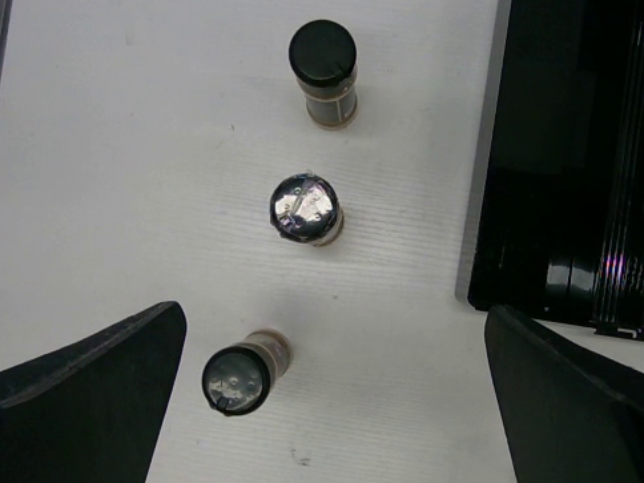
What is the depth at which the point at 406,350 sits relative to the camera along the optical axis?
40.2cm

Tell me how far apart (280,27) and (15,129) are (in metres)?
0.230

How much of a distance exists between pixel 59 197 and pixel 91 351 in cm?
37.0

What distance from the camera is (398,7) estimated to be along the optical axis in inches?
16.51

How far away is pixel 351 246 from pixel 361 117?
0.339 ft

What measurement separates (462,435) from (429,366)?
6.0 cm

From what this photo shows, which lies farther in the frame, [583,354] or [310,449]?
[310,449]

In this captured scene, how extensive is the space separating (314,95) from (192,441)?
10.99 inches

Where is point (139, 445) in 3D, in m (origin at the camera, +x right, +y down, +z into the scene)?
(-0.042, 0.047, 0.121)

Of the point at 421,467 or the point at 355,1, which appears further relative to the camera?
the point at 355,1

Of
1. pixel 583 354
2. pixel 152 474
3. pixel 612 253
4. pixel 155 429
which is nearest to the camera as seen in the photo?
pixel 583 354

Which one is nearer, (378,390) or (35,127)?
(378,390)

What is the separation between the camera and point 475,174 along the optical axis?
406 millimetres

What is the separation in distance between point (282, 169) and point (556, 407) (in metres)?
0.342

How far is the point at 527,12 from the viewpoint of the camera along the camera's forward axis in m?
0.405

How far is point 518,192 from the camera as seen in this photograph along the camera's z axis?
39.5 centimetres

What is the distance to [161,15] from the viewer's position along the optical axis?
17.06 inches

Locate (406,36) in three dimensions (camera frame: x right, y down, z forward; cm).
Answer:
(6.8, -16.4, 41.7)

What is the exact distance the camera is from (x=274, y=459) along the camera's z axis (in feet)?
1.327

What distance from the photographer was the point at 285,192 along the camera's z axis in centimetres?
31.0

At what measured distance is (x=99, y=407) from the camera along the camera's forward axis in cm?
10.2

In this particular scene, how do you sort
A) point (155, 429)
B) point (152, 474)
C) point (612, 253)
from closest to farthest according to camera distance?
1. point (155, 429)
2. point (612, 253)
3. point (152, 474)

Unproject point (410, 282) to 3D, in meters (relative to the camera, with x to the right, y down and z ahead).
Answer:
(0.070, 0.032, 0.405)
